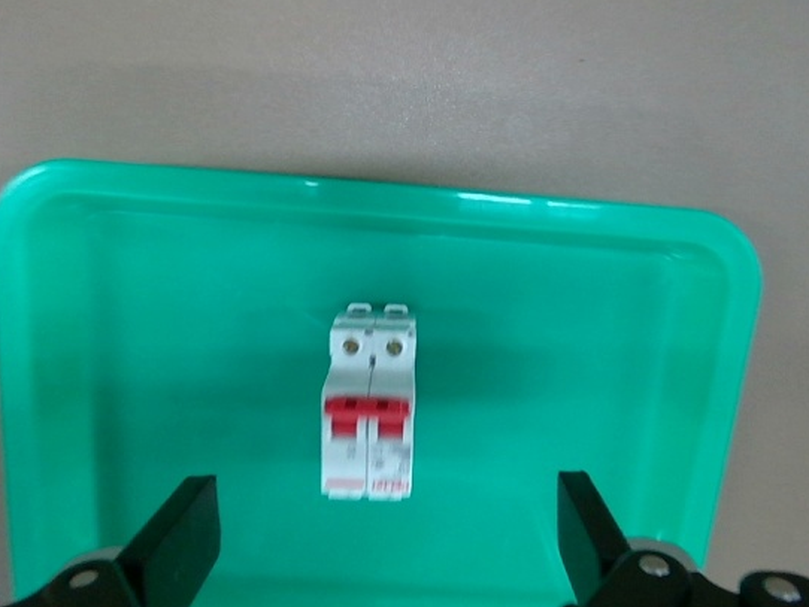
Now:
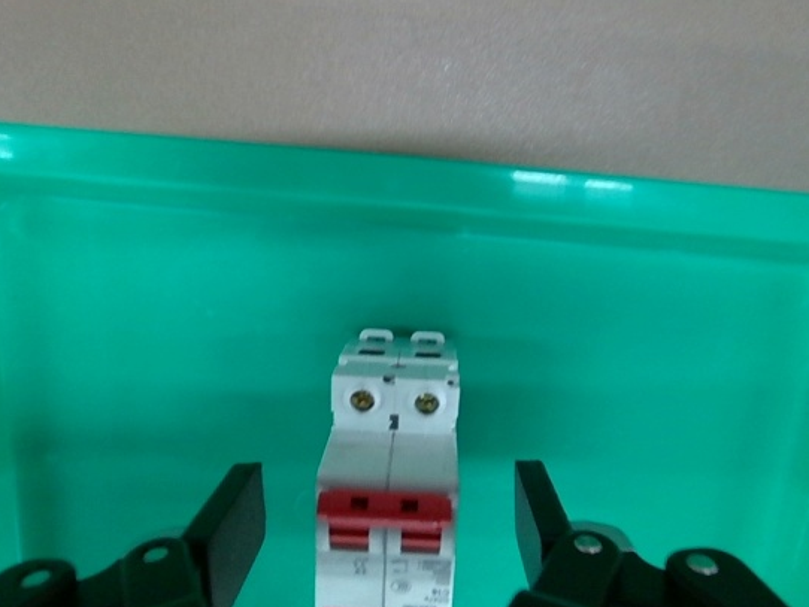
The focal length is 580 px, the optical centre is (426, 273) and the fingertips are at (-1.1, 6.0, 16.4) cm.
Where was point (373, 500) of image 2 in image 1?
[359, 402]
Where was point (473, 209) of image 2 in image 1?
[428, 218]
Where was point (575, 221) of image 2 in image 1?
[501, 226]
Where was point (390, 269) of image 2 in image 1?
[369, 260]
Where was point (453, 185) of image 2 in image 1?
[412, 202]
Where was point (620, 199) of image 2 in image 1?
[531, 210]
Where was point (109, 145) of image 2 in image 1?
[166, 174]
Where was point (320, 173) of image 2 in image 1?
[320, 194]
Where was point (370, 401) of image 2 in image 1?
[356, 347]
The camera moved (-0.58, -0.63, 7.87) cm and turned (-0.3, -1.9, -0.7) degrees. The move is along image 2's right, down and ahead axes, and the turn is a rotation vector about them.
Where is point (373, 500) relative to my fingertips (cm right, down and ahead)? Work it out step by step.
In image 1: (359, 402)
Lens distortion: small
With the camera's turn undone = (359, 402) rotated by (0.3, 1.9, 0.7) degrees = (377, 398)
Parallax in y = 398 - 500 = -102 px
Pixels from centre = 398 - 273 = 125 px
Depth = (focal length * move down - pixels from centre * move ahead) / parallax = (580 * (-0.63) - 125 * 7.87) / (-102) = (-365.4 - 983.75) / (-102) = -1349.15 / (-102) = 13.2 cm
Right of the camera = (x - centre x) * depth / focal length = (373 - 426) * 13.2 / 580 = -1.2 cm
Down from the camera = (y - centre y) * depth / focal length = (500 - 273) * 13.2 / 580 = 5.2 cm
Offset = (right, down, depth) - fingertips = (-1.2, 5.2, 13.2) - (-1.1, 6.0, 16.4) = (-0.1, -0.8, -3.2) cm
Would the fingertips close on that exact spot? maybe
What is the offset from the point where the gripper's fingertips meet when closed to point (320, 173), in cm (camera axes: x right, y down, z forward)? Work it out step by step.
In image 1: (320, 194)
Lens distortion: small
With the camera's turn undone = (320, 194) rotated by (0.3, 1.9, 0.7) degrees = (341, 190)
Parallax in x = 341 - 320 = 21 px
Pixels from centre = 341 - 426 = -85 px
Depth = (focal length * move right - pixels from centre * move ahead) / parallax = (580 * (-0.58) - (-85) * 7.87) / 21 = (-336.4 - (-668.95)) / 21 = 332.55 / 21 = 15.8 cm
Right of the camera = (x - centre x) * depth / focal length = (320 - 426) * 15.8 / 580 = -2.9 cm
Down from the camera = (y - centre y) * depth / focal length = (173 - 273) * 15.8 / 580 = -2.7 cm
Offset = (right, down, depth) - fingertips = (-2.9, -2.7, 15.8) - (-1.1, 6.0, 16.4) = (-1.8, -8.7, -0.6) cm
Would the fingertips close on that exact spot? no
